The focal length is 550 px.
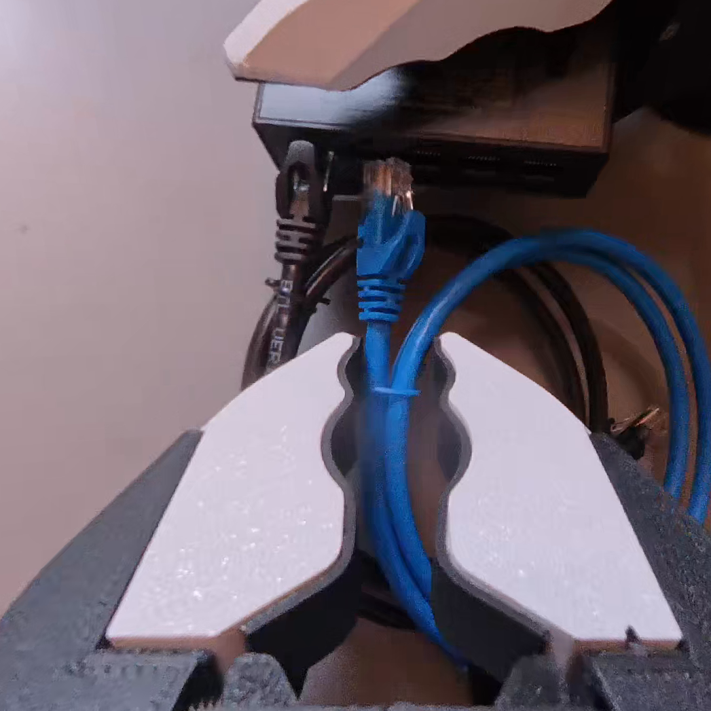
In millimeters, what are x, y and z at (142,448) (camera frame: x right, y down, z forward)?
(-55, 25, 149)

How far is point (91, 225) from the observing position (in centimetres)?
15.7

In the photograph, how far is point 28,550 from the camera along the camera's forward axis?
0.450ft

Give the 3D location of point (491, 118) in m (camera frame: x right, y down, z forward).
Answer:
(0.032, -0.054, 0.125)

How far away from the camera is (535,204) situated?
0.205 meters

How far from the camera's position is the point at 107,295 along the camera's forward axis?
0.154 metres

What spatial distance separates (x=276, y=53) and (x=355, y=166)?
3.8 centimetres

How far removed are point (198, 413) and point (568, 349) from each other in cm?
12.4

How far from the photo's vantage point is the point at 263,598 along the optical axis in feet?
0.220

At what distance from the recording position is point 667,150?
23.4cm

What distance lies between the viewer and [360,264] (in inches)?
5.39

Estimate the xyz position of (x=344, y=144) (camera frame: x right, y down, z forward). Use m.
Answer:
(-0.002, -0.051, 0.136)

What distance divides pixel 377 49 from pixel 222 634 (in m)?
0.105

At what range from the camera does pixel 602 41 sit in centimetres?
12.4

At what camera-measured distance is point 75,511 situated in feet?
0.465
